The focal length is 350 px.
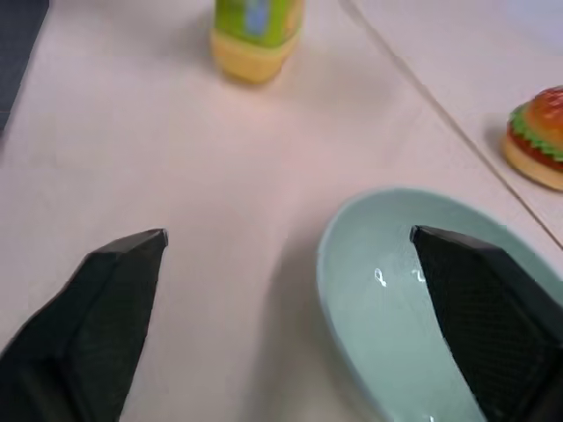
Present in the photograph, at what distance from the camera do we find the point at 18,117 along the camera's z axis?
21.4 centimetres

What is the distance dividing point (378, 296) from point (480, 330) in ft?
0.393

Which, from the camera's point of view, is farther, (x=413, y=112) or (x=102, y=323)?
(x=413, y=112)

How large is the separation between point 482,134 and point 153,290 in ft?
1.190

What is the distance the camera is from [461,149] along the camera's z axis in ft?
1.061

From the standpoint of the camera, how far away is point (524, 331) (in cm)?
5.9

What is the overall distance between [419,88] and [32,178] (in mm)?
357

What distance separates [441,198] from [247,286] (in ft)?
0.384

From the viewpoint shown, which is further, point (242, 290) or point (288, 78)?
point (288, 78)

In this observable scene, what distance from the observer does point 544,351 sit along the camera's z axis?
56mm

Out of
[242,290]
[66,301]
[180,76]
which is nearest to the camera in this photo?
[66,301]

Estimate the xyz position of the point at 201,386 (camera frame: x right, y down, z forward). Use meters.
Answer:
(-0.034, 0.079, 0.155)

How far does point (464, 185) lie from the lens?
0.291 meters

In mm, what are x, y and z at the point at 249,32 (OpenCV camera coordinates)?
(-20, -128, 248)

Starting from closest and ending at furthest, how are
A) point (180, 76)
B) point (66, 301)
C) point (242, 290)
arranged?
1. point (66, 301)
2. point (242, 290)
3. point (180, 76)

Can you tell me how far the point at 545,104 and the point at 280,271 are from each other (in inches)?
11.72

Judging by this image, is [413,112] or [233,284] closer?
[233,284]

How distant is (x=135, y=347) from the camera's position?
0.250 ft

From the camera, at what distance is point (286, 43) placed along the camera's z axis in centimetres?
26.8

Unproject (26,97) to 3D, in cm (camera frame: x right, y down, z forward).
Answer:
(-16.6, -7.5, 22.7)

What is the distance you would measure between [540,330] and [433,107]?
342 millimetres

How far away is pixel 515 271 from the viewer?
67 mm

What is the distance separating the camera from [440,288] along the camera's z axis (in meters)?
0.087
